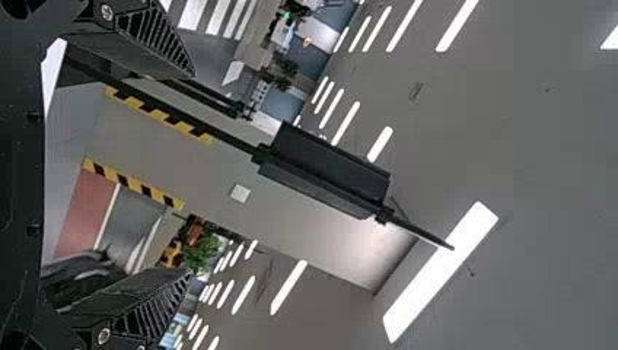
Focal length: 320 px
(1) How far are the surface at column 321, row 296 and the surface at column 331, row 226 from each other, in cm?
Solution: It's about 175.5 centimetres.
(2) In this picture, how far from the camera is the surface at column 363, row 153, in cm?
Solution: Depth: 483.5 centimetres.
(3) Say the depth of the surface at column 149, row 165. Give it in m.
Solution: Approximately 2.319 metres.
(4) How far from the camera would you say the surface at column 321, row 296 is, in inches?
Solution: 155.2 inches or so.
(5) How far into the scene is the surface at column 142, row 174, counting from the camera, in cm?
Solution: That's 233.8 centimetres.
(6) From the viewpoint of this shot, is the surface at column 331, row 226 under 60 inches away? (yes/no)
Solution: no
